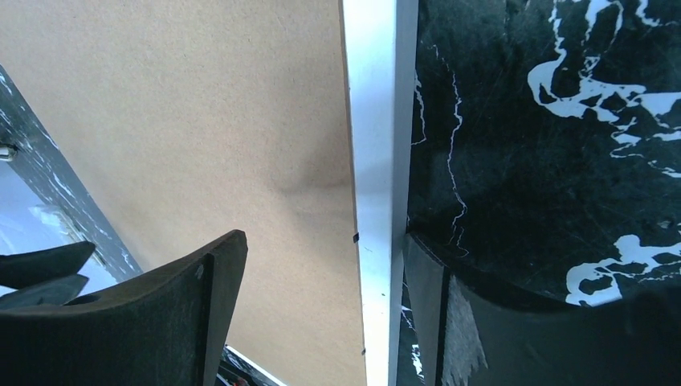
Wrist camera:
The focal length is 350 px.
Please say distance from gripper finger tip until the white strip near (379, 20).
Looks like 88 mm.
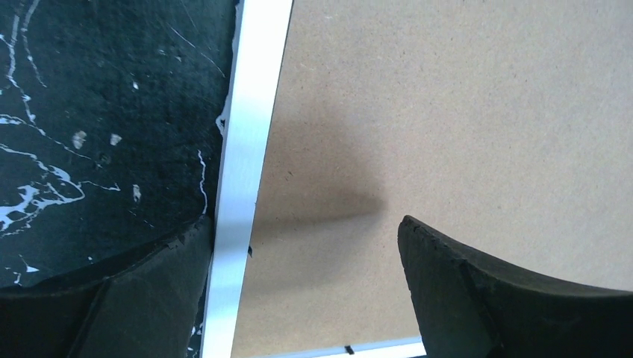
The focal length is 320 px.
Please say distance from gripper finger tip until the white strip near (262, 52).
Looks like 74 mm.
